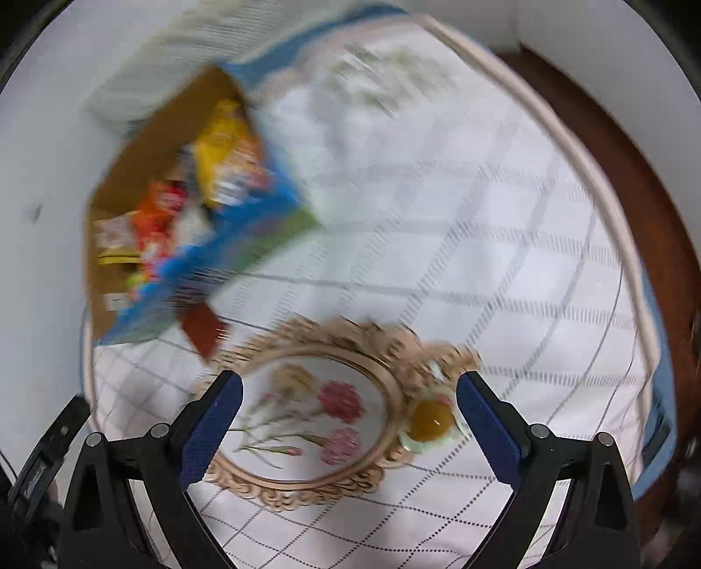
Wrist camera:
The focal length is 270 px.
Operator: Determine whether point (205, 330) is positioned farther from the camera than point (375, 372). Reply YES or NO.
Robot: YES
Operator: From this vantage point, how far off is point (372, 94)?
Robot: Point (372, 94) is at a depth of 10.4 in.
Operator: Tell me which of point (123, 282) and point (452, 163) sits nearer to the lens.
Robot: Of the two, point (123, 282) and point (452, 163), the one nearest the camera is point (452, 163).
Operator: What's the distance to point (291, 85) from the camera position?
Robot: Looking through the camera, point (291, 85) is about 12.3 in away.
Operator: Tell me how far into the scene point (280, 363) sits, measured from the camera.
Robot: Point (280, 363) appears at a camera distance of 11.2 in.
